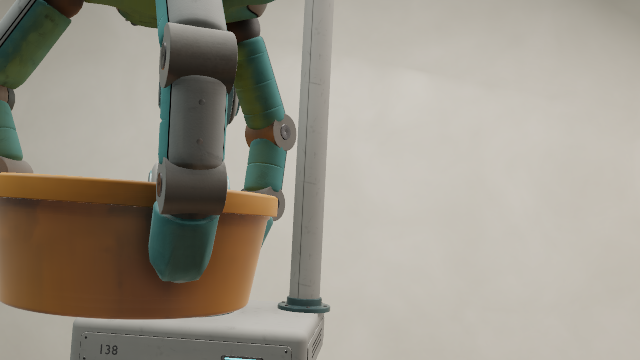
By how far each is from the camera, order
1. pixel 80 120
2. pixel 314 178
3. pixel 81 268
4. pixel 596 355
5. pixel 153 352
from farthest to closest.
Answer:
pixel 80 120
pixel 596 355
pixel 314 178
pixel 153 352
pixel 81 268

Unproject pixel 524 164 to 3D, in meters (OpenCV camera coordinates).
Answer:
(0.850, -0.064, 2.349)

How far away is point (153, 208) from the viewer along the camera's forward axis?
0.619ft

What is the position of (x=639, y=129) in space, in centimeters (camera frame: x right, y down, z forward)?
(131.0, -20.7, 231.6)

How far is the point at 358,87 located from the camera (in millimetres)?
2442

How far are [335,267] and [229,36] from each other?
2246 mm

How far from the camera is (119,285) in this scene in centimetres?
20.0

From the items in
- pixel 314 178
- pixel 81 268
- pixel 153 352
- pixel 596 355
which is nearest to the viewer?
pixel 81 268

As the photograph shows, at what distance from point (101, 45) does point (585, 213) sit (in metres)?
2.226

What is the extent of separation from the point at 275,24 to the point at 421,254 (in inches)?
46.65

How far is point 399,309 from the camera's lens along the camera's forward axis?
2350 mm

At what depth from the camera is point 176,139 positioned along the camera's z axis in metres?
0.177

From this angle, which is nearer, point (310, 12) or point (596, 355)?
point (310, 12)

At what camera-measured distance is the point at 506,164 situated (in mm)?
2356

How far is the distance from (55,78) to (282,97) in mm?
1054

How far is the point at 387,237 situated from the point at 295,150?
0.542 metres

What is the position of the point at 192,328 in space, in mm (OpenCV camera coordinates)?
(-173, 201, 765)

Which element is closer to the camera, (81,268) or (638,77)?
(81,268)

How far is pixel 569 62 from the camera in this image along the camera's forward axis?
2.365 m

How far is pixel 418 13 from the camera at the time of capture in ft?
8.015

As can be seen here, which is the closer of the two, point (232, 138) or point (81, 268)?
point (81, 268)

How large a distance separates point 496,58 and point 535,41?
176mm

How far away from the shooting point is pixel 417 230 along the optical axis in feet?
7.772
